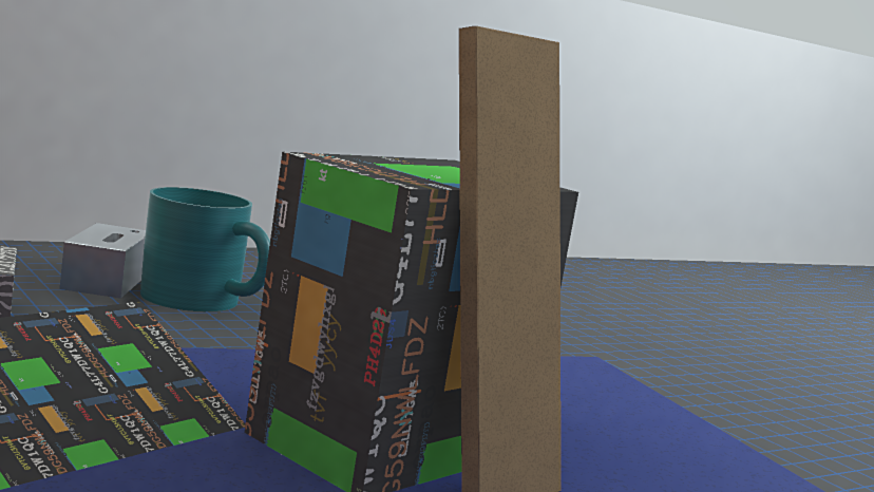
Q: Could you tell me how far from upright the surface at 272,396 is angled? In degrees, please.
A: Roughly 0°
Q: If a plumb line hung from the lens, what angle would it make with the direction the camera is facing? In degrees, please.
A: Roughly 80°
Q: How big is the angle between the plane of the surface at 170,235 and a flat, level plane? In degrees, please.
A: Roughly 90°
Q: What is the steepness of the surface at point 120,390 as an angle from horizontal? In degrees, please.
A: Roughly 23°
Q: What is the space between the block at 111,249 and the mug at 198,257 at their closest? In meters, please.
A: Roughly 0.007 metres
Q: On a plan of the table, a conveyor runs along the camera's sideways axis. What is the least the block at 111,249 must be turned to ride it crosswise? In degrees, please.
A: Roughly 3°
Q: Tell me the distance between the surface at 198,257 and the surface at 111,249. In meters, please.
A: Roughly 0.061 metres
